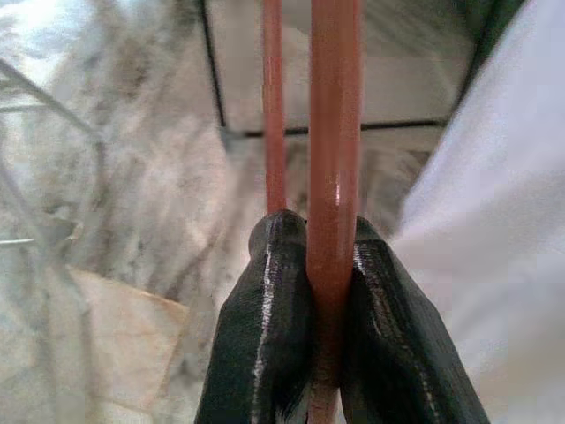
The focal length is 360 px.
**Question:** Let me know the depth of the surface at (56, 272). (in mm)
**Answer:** 775 mm

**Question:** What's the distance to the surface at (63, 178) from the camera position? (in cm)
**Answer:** 85.5 cm

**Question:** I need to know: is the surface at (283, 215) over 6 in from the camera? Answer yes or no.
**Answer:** no

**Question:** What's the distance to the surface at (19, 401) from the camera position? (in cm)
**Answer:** 67.8 cm

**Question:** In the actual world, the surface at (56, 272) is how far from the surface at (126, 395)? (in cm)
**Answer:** 30.6 cm

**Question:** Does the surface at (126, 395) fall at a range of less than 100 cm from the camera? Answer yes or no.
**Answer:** yes

